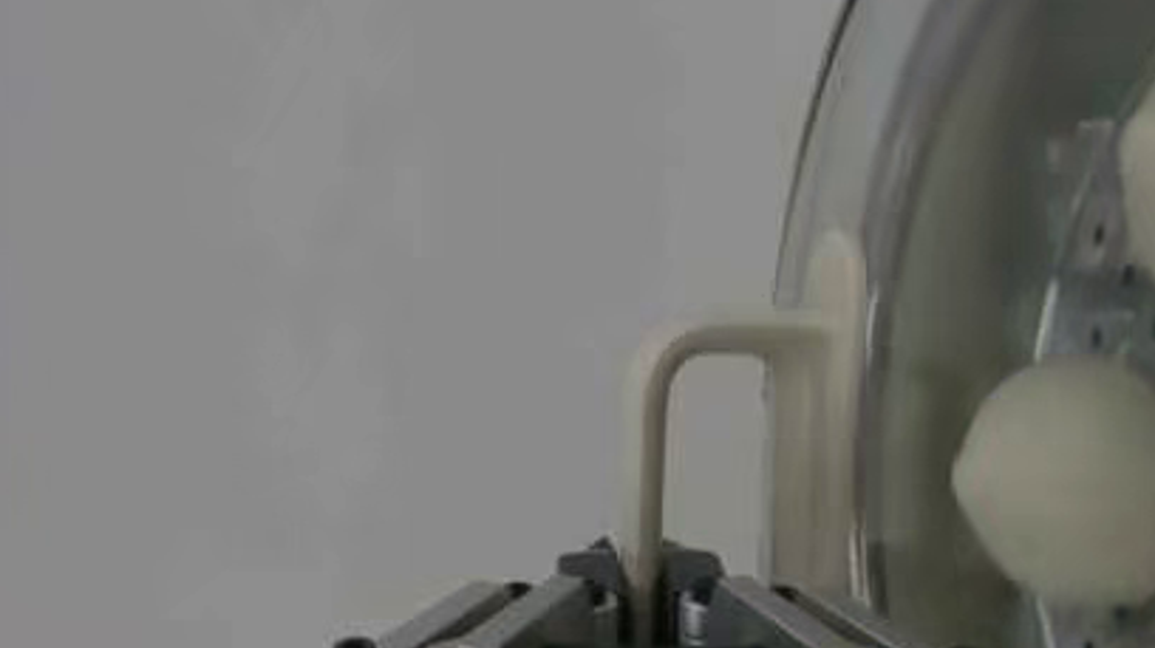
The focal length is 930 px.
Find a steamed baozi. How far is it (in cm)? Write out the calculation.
Pixel: (1071, 482)
Endpoints: (1011, 375), (1149, 596)
Size in the image = √((1149 − 1011)² + (596 − 375)²) = 261 px
Real size ≈ 7.3 cm
Depth = focal length × real size ÷ size in the image = 930 × 7.3 ÷ 261 = 26.0 cm
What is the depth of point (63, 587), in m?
0.512
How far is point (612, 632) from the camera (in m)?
0.205
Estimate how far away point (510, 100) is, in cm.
50.9
